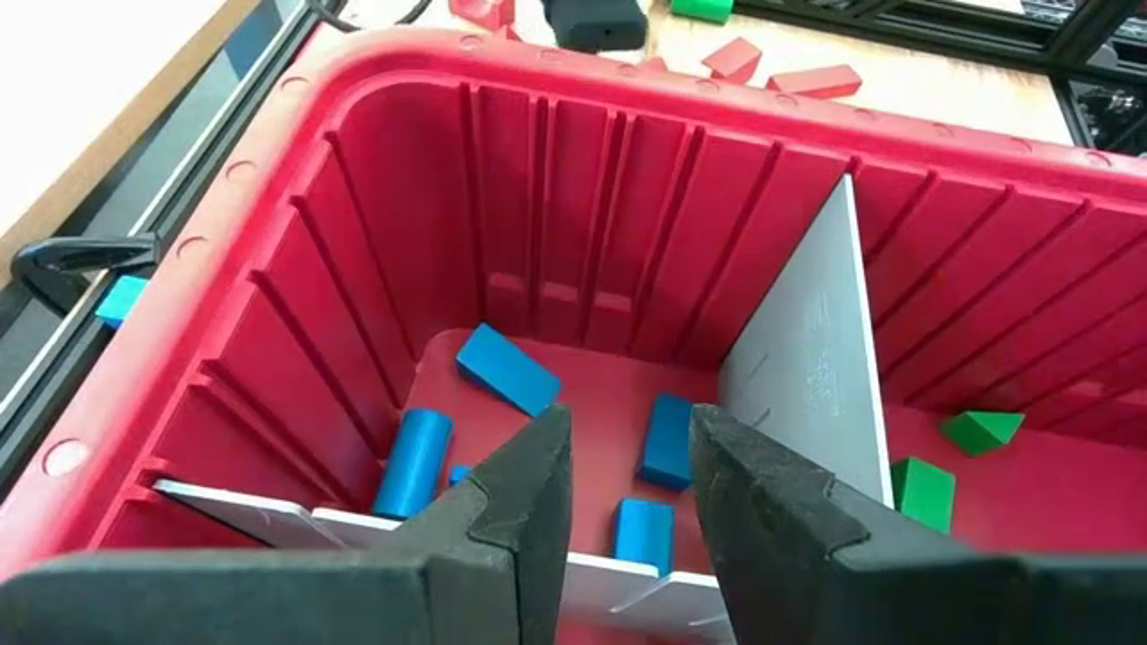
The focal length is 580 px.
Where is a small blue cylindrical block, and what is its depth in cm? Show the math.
Pixel: (416, 459)
Opposite edges: (389, 457), (440, 474)
Size in pixels = √((440 − 389)² + (474 − 457)²) = 54 px
Real size ≈ 2.9 cm
Distance from the camera = focal length × real size / size in pixels = 580 × 2.9 / 54 = 31.1 cm
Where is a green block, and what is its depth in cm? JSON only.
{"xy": [981, 430], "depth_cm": 35.6}
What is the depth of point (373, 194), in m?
0.25
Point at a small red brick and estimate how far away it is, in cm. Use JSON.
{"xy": [830, 81], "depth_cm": 54.9}
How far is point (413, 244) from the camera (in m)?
0.30
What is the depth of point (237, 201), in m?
0.18
